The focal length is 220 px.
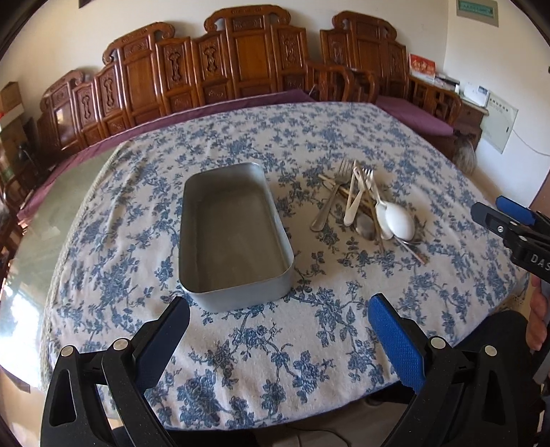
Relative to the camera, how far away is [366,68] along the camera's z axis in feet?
3.795

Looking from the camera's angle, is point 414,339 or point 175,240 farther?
point 175,240

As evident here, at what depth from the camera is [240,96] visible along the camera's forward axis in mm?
1186

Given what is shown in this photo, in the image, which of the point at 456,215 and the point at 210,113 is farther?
the point at 210,113

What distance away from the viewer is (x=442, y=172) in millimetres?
415

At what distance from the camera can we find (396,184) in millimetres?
378

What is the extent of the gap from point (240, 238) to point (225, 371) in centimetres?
17.7

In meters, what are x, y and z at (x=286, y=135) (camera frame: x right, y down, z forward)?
(0.027, -0.219, 0.520)

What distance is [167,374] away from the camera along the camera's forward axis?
0.591ft

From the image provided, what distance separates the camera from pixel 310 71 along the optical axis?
1.107m

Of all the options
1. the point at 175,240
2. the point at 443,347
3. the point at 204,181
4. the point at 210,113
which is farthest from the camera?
the point at 210,113

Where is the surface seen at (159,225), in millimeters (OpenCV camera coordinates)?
(-192, 1, 334)

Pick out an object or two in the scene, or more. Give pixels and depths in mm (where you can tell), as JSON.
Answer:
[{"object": "blue-flowered tablecloth", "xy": [280, 349], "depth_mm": 204}, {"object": "table", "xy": [39, 220]}, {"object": "white spoon", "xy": [398, 220], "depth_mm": 283}, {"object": "empty grey metal tray", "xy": [231, 232], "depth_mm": 314}]

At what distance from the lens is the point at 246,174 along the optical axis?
13.79 inches

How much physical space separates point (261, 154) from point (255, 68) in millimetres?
1028

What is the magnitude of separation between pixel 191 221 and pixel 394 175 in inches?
15.42

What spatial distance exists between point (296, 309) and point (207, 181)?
0.239 meters

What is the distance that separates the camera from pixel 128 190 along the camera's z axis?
1.350 ft
